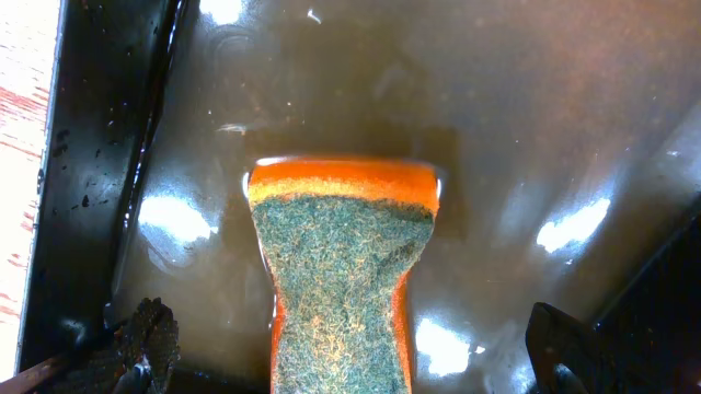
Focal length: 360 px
Operator: How far away does the sponge sit from the point where this was shot? Give it in m. Format: JSON
Robot: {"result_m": 0.093}
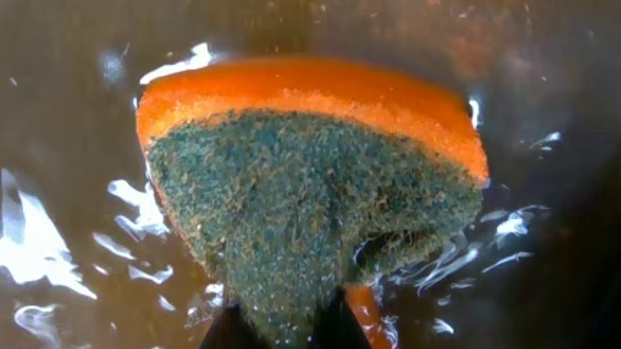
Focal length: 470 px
Operator: How far away does the sponge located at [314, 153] sit from the point where this was shot? Give it in m. Format: JSON
Robot: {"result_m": 0.073}
